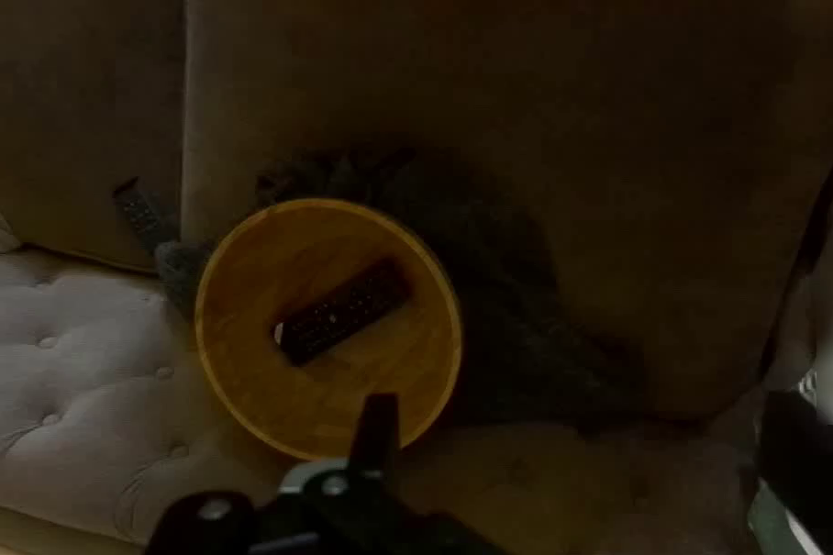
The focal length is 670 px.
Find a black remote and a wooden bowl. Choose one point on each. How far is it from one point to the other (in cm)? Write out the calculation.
Black remote: pixel (373, 292), depth ≈ 76.4 cm
Wooden bowl: pixel (304, 244), depth ≈ 75.6 cm
Offset across the image ≈ 9.4 cm
Depth offset = 76.4 − 75.6 = 0.8 cm
Total distance = √(offset across the image² + depth offset²) = √(9.4² + 0.8²) = 9.4 cm
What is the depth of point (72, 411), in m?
0.793
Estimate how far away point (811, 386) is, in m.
0.671
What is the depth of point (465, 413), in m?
0.844
